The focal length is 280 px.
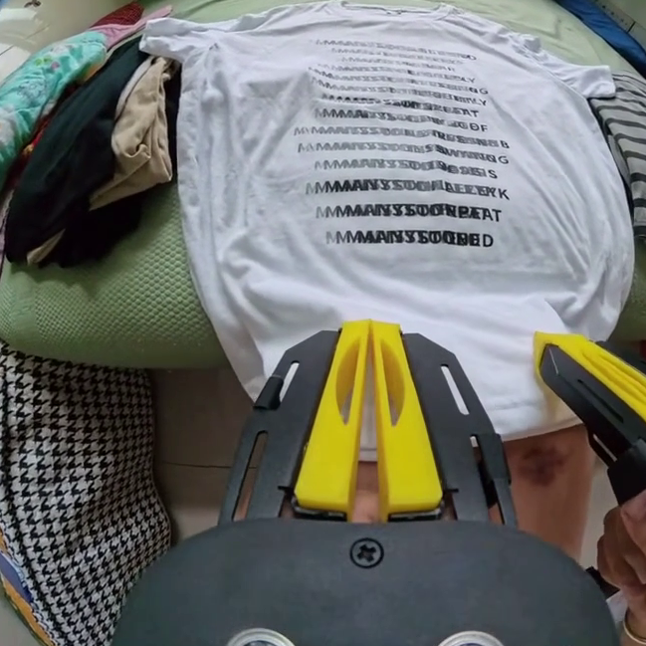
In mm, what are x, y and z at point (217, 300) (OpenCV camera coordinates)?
(-106, -23, 270)

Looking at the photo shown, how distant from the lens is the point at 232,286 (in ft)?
0.872

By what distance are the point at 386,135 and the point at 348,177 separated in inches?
3.07

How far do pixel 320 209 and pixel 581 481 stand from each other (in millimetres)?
337

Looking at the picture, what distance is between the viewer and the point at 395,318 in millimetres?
236

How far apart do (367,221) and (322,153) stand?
99mm

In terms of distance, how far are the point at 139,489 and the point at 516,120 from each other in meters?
1.111

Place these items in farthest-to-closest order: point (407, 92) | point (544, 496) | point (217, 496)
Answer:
1. point (217, 496)
2. point (407, 92)
3. point (544, 496)

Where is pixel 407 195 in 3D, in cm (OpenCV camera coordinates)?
(8.1, -13.0, 25.6)

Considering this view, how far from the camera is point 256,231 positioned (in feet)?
0.889

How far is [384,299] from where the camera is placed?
9.81 inches

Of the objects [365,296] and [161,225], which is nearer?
[365,296]

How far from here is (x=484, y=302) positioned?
24.2 cm

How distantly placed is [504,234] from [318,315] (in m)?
0.208

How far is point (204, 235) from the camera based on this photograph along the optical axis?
271mm

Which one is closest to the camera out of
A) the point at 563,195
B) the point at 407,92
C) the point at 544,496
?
the point at 544,496

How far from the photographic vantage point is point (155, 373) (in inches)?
30.06

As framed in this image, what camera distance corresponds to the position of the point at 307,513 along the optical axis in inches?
2.38

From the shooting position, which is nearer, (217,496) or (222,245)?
(222,245)

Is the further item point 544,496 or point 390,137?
point 390,137

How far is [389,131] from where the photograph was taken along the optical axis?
10.81 inches

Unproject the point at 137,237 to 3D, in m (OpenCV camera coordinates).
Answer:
(-0.225, -0.103, 0.292)

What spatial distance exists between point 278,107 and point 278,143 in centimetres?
6.0
